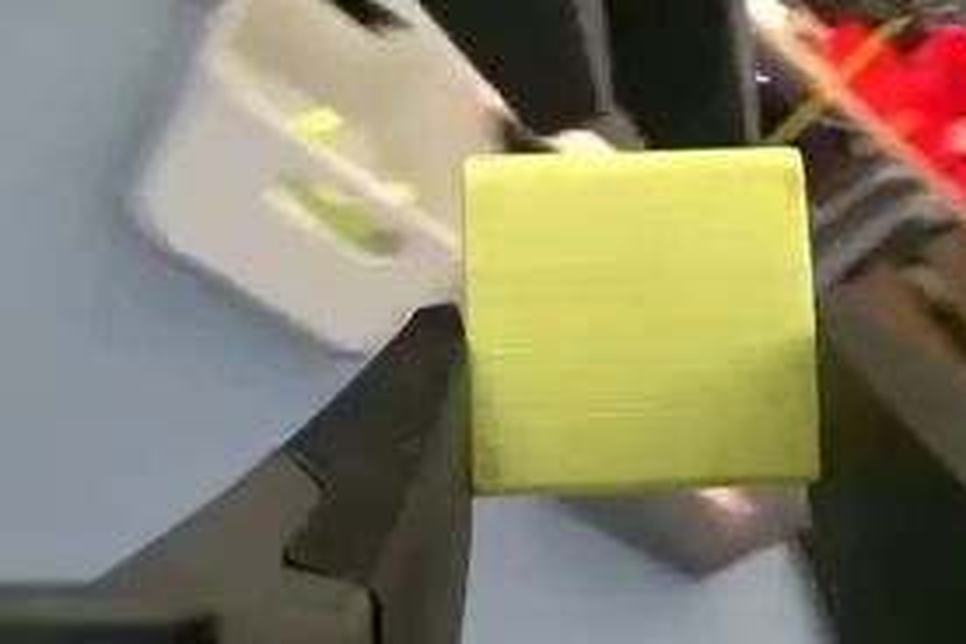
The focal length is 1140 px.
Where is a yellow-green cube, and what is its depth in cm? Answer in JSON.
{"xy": [638, 316], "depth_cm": 10.4}
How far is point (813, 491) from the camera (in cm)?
9.5
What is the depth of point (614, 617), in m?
0.491
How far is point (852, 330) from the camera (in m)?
0.098
